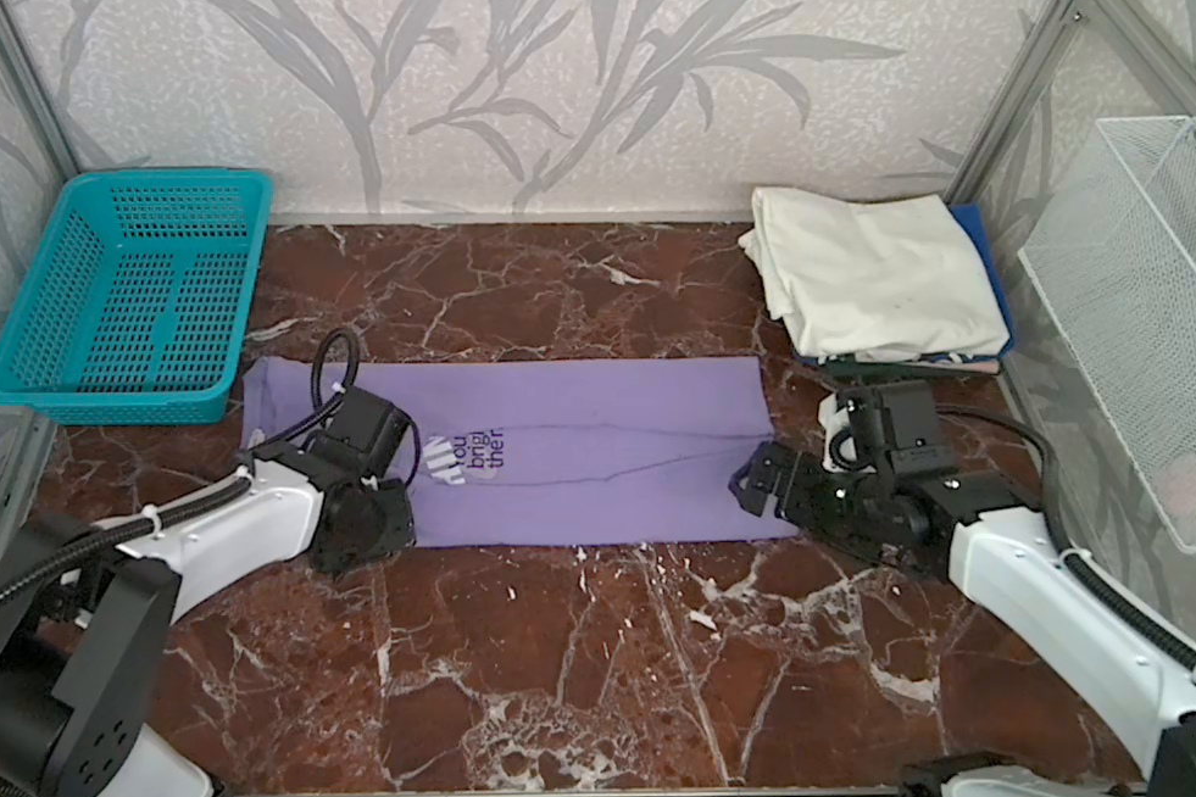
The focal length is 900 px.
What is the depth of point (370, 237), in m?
1.227
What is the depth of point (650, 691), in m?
0.843
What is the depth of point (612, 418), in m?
1.030
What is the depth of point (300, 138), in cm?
118.5
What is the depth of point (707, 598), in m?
0.903
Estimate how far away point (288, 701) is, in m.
0.840
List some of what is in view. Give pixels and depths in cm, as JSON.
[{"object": "teal plastic basket", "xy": [138, 306], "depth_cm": 114.3}, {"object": "folded blue t-shirt", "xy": [971, 213], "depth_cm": 121.2}, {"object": "folded cream t-shirt", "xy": [896, 277], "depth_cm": 106.1}]
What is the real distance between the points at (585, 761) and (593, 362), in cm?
44.2
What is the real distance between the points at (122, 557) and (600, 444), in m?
0.626
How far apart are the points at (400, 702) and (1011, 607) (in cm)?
52.7
